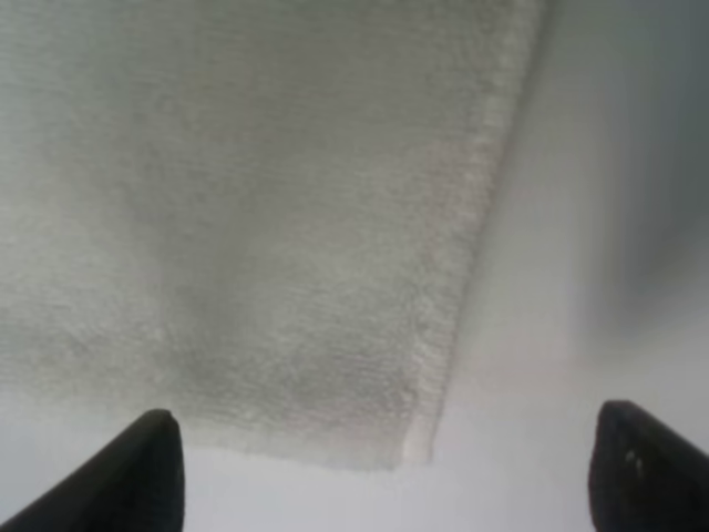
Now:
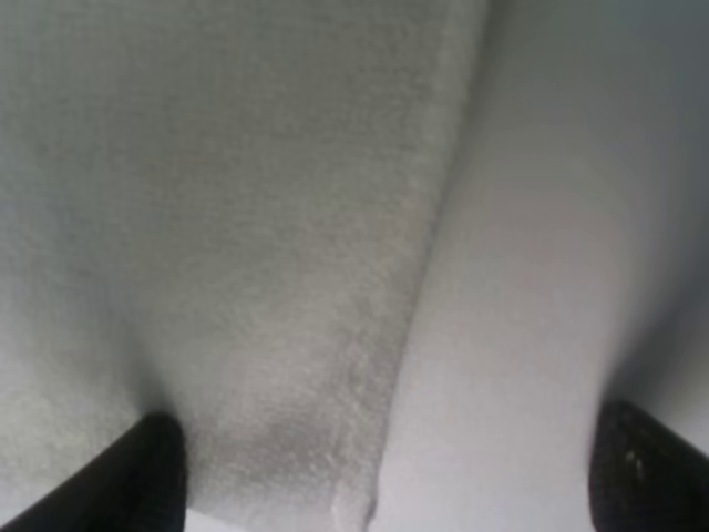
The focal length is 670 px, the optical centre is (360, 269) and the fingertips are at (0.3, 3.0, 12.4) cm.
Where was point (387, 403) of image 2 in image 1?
[454, 342]
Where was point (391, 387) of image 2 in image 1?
[457, 328]
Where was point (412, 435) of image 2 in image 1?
[477, 370]
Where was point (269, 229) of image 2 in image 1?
[352, 195]
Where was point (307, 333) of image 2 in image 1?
[377, 284]
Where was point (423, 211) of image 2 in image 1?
[483, 181]
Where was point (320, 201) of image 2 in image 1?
[396, 173]
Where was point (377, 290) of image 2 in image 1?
[441, 249]
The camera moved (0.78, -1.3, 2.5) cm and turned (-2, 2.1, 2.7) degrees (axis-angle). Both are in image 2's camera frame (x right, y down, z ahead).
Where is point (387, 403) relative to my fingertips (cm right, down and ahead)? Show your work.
Same point in image 1: (454, 342)
Lens distortion: small
Corrected for the turn = (454, 342) rotated by (2, -2.1, -2.7) degrees = (432, 314)
Shift in y = 314 - 403 = -89 px
Pixels from centre = 314 - 269 = 45 px
Depth = (focal length * move down - pixels from centre * move ahead) / shift = (670 * (-1.3) - 45 * 2.5) / (-89) = (-871 - 112.5) / (-89) = -983.5 / (-89) = 11.1 cm
Right of the camera = (x - centre x) * depth / focal length = (387 - 360) * 11.1 / 670 = 0.4 cm
Down from the camera = (y - centre y) * depth / focal length = (403 - 269) * 11.1 / 670 = 2.2 cm
From the fingertips = (right, down, depth) - fingertips = (0.4, 2.2, 11.1) - (0.3, 3.0, 12.4) = (0.1, -0.8, -1.3) cm
Is that point where the fingertips would close? maybe
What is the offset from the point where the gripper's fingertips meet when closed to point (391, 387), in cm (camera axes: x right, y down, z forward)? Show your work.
Same point in image 1: (457, 328)
Lens distortion: small
Corrected for the turn = (457, 328) rotated by (2, -2.1, -2.7) degrees = (434, 300)
Shift in y = 300 - 387 = -87 px
Pixels from centre = 300 - 269 = 31 px
Depth = (focal length * move down - pixels from centre * move ahead) / shift = (670 * (-1.3) - 31 * 2.5) / (-87) = (-871 - 77.5) / (-87) = -948.5 / (-87) = 10.9 cm
Right of the camera = (x - centre x) * depth / focal length = (391 - 360) * 10.9 / 670 = 0.5 cm
Down from the camera = (y - centre y) * depth / focal length = (387 - 269) * 10.9 / 670 = 1.9 cm
From the fingertips = (right, down, depth) - fingertips = (0.5, 1.9, 10.9) - (0.3, 3.0, 12.4) = (0.2, -1.1, -1.5) cm
Is that point where the fingertips would close? maybe
